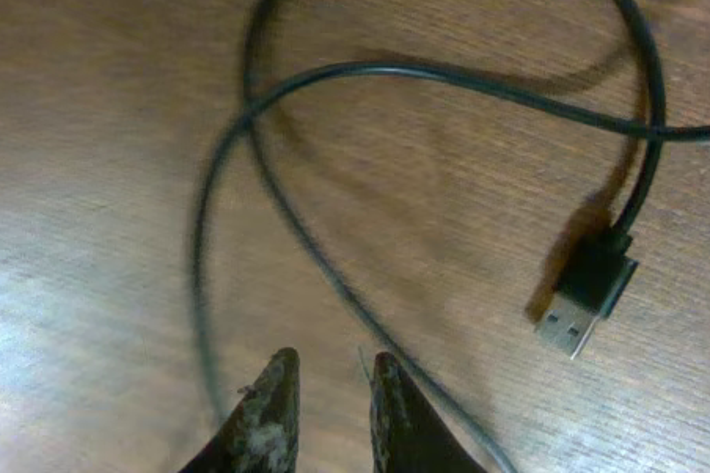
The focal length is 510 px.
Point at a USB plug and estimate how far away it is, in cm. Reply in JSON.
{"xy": [597, 274], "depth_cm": 13.2}
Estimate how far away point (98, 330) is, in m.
0.158
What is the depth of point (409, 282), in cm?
14.4
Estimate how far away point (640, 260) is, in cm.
13.5
